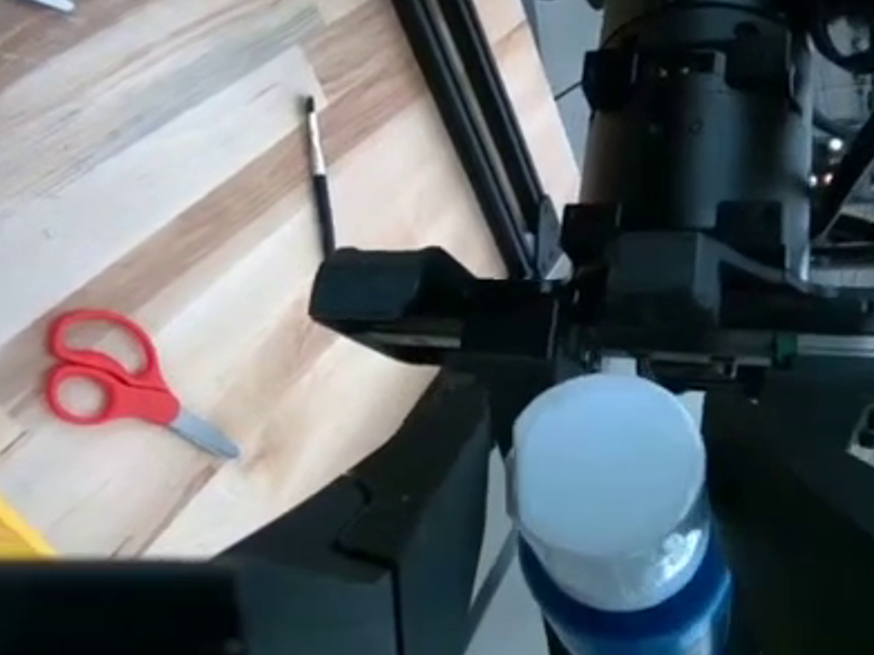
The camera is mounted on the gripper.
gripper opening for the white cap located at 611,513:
0.025 m
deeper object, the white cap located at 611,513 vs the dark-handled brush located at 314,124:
the dark-handled brush
